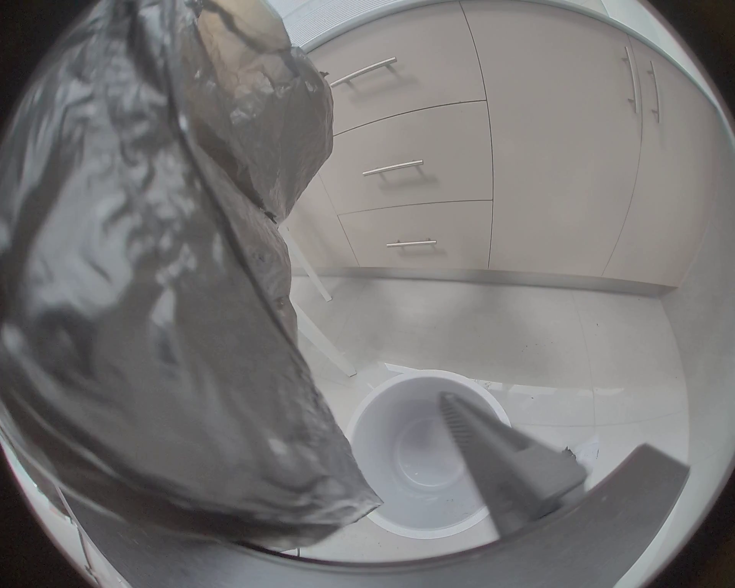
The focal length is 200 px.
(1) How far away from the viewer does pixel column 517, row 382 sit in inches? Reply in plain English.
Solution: It's about 16 inches away.
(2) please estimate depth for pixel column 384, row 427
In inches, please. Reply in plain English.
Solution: 13 inches from the camera.
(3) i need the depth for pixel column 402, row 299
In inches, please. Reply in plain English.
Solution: The depth is 29 inches.
